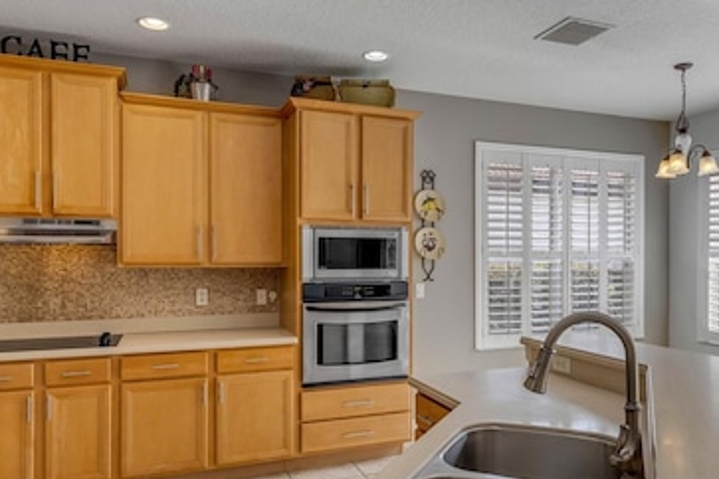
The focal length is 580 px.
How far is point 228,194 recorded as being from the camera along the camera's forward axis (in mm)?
3858

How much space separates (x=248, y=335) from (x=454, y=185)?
2010mm

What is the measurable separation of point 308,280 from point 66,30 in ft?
6.54

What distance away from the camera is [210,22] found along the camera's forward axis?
3.32 m

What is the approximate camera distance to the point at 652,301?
17.1 ft

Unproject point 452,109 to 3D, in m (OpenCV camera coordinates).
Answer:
(0.76, -1.04, 4.63)

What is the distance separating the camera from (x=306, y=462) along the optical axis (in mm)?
3810

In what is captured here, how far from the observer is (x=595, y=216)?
505 cm

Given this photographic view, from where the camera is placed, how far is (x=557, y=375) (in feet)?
8.17

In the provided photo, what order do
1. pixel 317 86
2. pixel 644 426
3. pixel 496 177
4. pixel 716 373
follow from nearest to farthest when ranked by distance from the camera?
pixel 644 426, pixel 716 373, pixel 317 86, pixel 496 177

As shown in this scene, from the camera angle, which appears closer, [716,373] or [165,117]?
[716,373]

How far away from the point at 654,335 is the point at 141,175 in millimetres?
4621

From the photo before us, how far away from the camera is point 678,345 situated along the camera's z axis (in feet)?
16.8

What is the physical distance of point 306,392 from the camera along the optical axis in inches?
146

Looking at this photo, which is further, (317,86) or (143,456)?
(317,86)

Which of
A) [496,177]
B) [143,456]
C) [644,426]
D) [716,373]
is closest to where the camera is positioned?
[644,426]

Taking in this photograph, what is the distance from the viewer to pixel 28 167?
3.43 m

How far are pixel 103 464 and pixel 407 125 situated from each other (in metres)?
2.79

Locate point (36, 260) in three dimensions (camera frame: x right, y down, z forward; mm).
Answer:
(-1984, 138, 3738)

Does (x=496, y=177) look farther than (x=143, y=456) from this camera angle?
Yes

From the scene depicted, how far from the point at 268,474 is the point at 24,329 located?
175cm

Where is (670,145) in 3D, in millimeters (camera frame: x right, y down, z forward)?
(2999, -899, 5346)

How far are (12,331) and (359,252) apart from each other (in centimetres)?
216
